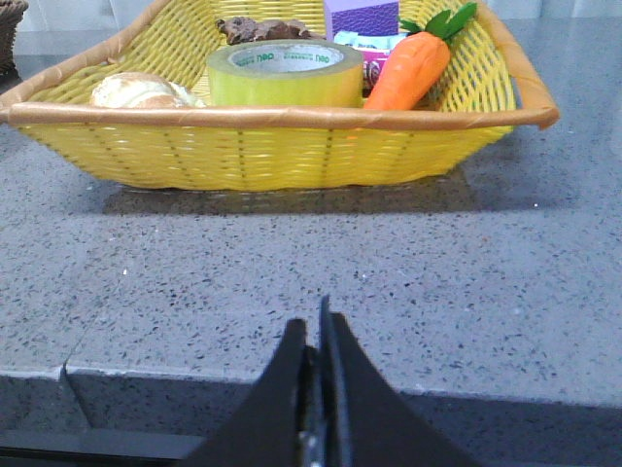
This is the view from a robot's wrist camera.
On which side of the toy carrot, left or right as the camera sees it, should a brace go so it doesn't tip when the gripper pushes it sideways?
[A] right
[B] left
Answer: A
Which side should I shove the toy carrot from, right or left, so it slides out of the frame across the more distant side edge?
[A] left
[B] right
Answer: B
